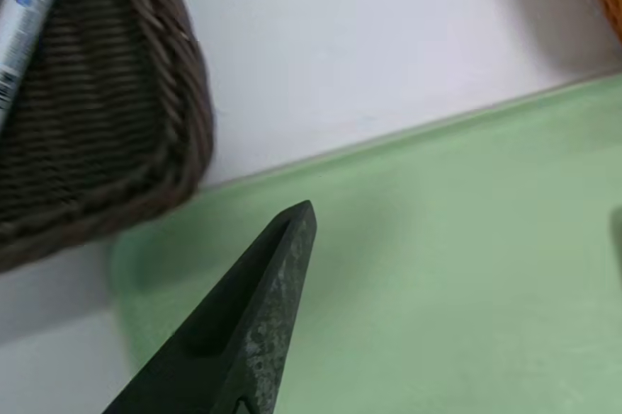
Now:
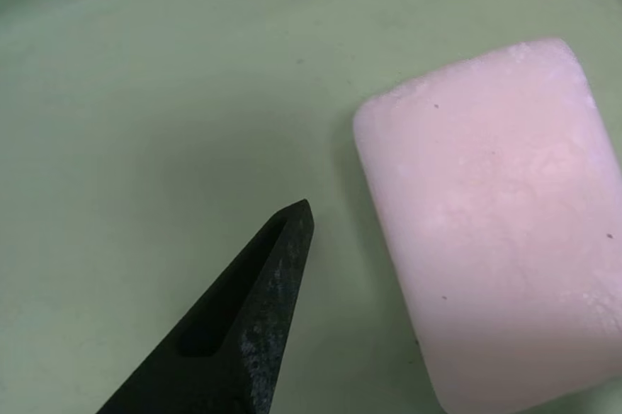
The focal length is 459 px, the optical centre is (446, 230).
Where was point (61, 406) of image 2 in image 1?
[469, 334]
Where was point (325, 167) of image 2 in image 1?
[603, 233]
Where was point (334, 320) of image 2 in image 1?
[603, 307]
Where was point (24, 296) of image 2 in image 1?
[452, 277]
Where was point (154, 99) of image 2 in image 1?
[522, 185]
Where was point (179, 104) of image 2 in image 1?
[534, 190]
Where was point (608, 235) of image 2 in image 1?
out of view
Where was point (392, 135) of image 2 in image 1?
out of view
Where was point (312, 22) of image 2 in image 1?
[600, 160]
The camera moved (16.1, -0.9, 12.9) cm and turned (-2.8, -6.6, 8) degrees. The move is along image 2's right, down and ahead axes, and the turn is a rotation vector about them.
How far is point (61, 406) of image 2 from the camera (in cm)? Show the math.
In image 1: (469, 334)
Lens distortion: small
Corrected for the turn = (469, 334) rotated by (2.8, 6.6, -8) degrees = (535, 304)
Shift in x = 535 − 61 = 474 px
Pixels from centre = 535 − 446 = 89 px
Depth = (focal length × move right − pixels from centre × move ahead) / shift = (459 × 16.1 − 89 × 12.9) / 474 = (7389.9 − 1148.1) / 474 = 6241.8 / 474 = 13.2 cm
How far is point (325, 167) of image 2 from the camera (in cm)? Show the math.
In image 1: (603, 233)
Lens distortion: small
Corrected for the turn = (603, 233) rotated by (2.8, 6.6, -8) degrees = (662, 183)
Shift in x = 662 − 325 = 337 px
Pixels from centre = 662 − 446 = 216 px
Depth = (focal length × move right − pixels from centre × move ahead) / shift = (459 × 16.1 − 216 × 12.9) / 337 = (7389.9 − 2786.4) / 337 = 4603.5 / 337 = 13.7 cm
